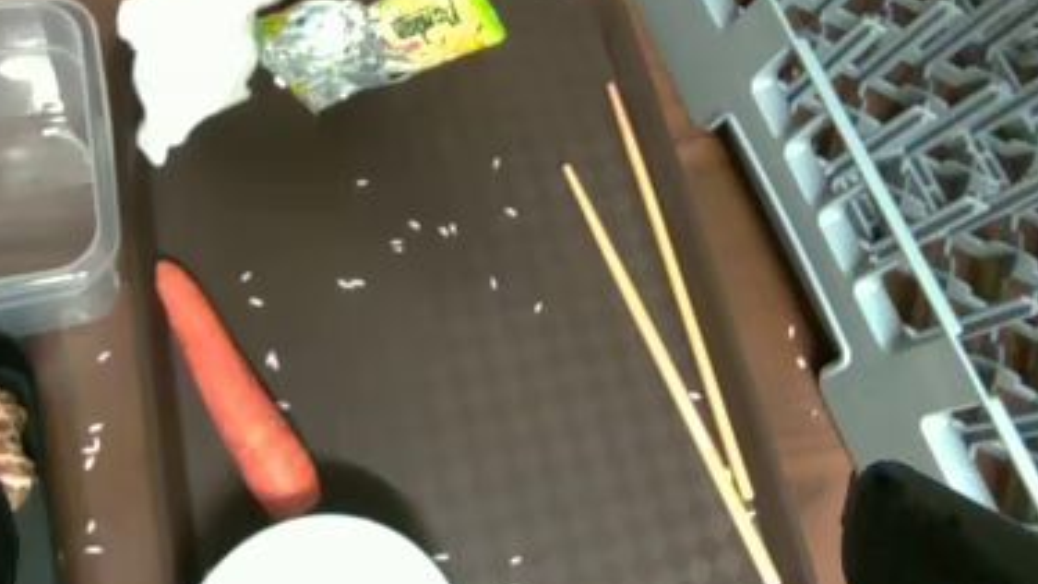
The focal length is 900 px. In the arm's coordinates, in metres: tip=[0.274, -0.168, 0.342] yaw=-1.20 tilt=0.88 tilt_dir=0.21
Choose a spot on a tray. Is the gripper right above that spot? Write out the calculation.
Tray: pixel (488, 424)
Going straight down, the gripper lands at: (278, 566)
Error right in the image ≈ 0.101 m
Error up in the image ≈ 0.068 m
Image right, in the arm's axes = (cos(yaw), sin(yaw)) = (cos(-1.20), sin(-1.20)) = (0.362, -0.932)
Image up, in the arm's axes = (-sin(yaw), cos(yaw)) = (0.932, 0.362)
Move = error right × image right + error up × image up = 0.101 × (0.362, -0.932) + 0.068 × (0.932, 0.362) = (0.100, -0.070) m
Target = tip + move = (0.274, -0.168) + (0.100, -0.070) = (0.374, -0.238) m
Distance to move = √(0.100² + (-0.070)²) = 0.122 m
Lined up (within 0.02 m)? 0.122 ≥ 0.02, so no
